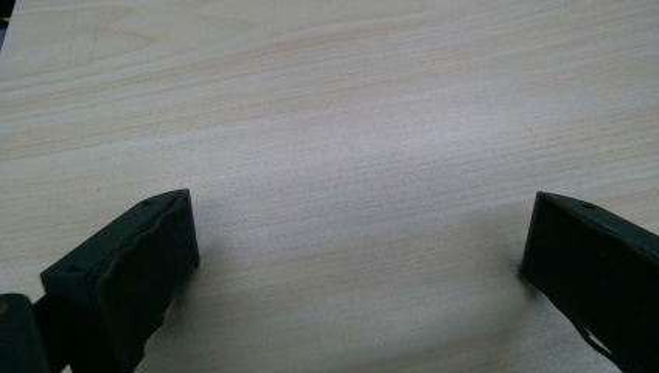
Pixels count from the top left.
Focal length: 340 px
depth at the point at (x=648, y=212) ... 11.9 centimetres
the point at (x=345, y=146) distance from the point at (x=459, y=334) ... 7.5 centimetres
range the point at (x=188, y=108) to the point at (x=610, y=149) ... 17.0 centimetres
